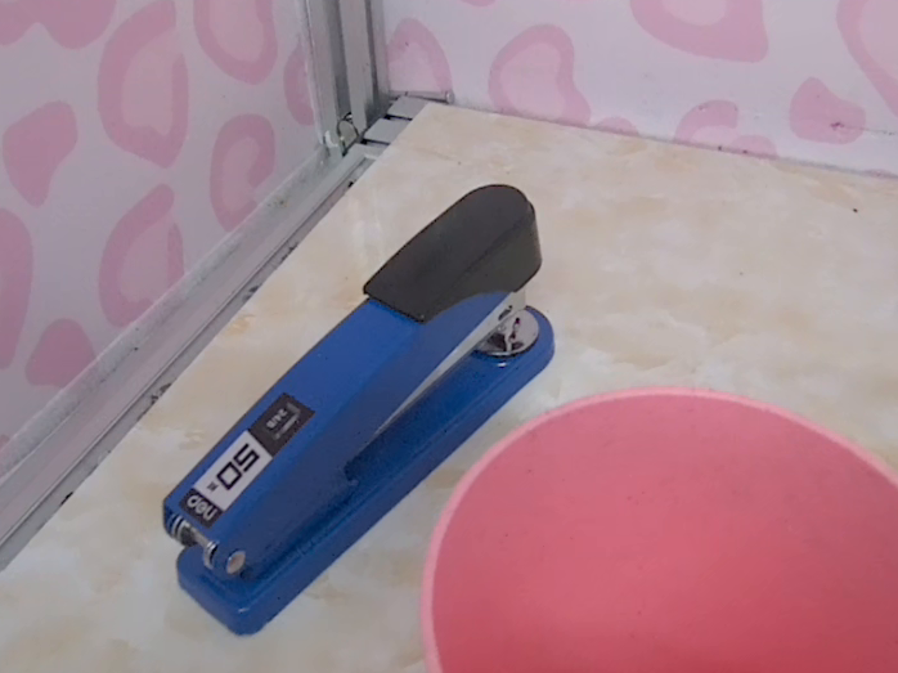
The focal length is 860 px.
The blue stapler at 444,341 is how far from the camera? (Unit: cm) ~26.5 centimetres
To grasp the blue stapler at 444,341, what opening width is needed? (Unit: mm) ~53 millimetres
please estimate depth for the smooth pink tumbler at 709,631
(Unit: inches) ~7.1 inches
